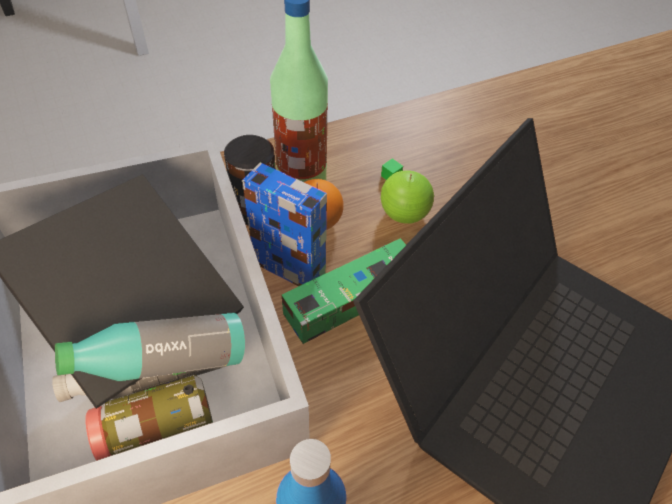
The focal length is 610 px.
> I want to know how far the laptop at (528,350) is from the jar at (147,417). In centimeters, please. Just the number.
45.6
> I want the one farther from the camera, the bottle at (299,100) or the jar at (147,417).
bottle
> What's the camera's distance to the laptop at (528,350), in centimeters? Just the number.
76.4
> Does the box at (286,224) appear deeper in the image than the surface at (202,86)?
no
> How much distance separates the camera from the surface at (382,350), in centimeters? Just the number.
61.0
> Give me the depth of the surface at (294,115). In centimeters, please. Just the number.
81.0
